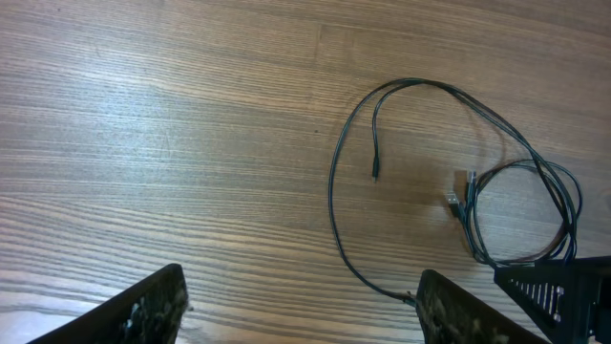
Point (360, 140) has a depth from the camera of 339 millimetres.
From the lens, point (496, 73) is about 359 millimetres away.
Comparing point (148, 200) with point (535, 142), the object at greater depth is point (535, 142).
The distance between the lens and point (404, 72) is 345 millimetres.
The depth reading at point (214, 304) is 321 millimetres.
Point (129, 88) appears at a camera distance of 311 millimetres.
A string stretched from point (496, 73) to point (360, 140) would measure 184 millimetres.
